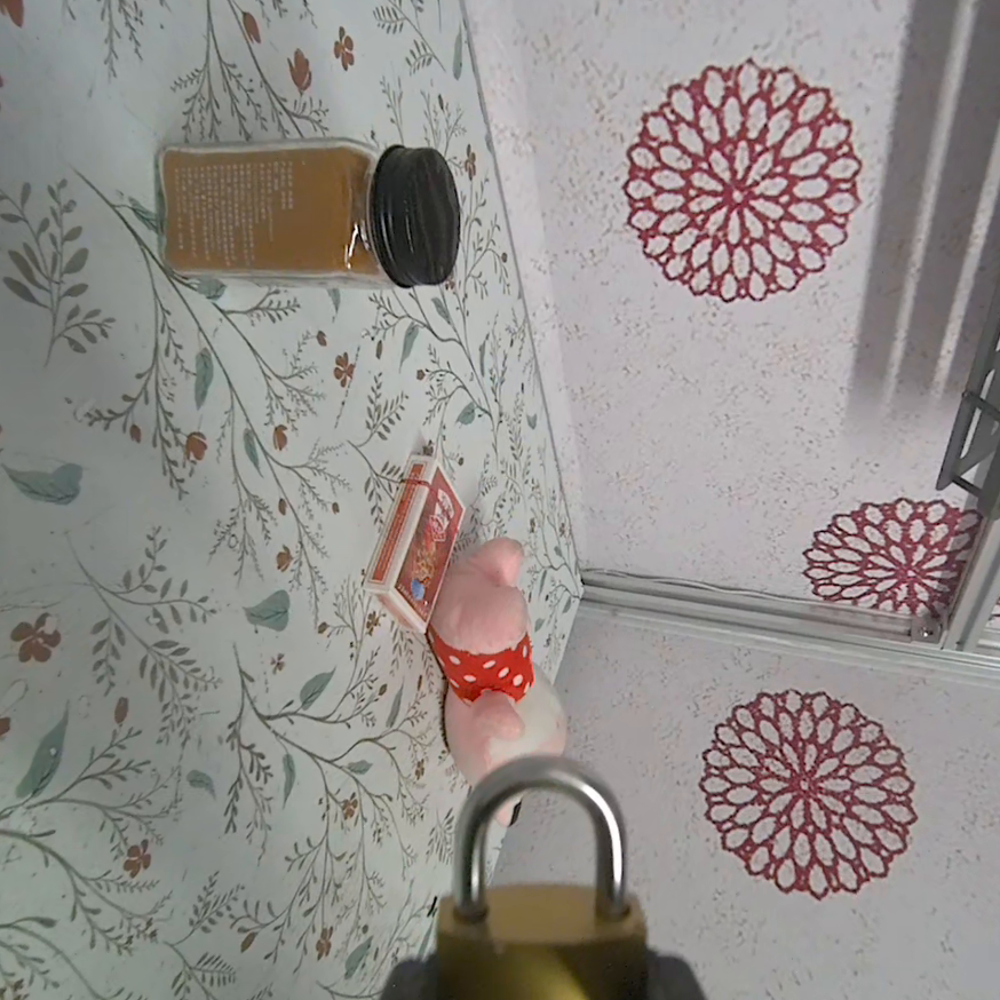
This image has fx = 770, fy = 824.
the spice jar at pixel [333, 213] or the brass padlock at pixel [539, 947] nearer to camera The brass padlock
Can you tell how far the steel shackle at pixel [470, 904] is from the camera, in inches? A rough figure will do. 4 inches
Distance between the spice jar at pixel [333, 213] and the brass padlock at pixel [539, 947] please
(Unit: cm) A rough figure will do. 24 centimetres
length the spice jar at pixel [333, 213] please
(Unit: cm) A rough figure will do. 11 centimetres
